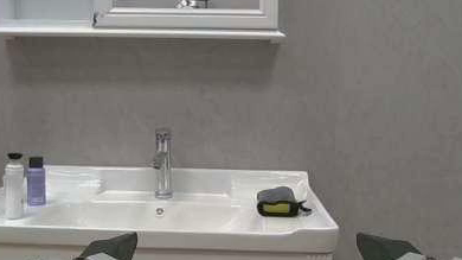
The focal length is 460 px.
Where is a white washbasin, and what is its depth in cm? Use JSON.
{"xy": [92, 202], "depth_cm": 121.9}
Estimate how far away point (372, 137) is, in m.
1.311
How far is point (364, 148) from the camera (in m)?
1.315
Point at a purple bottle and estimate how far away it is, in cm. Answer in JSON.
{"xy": [37, 178], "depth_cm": 113.2}
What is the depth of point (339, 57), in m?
1.292
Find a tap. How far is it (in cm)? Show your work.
Pixel: (161, 162)
Endpoints: (161, 128), (162, 198)
Span in the image = sqrt((162 - 161)**2 + (198 - 128)**2) = 70 px
Real span ~ 19.3 cm
Depth = focal length * real span / span in the image = 460 * 19.3 / 70 = 126.8 cm
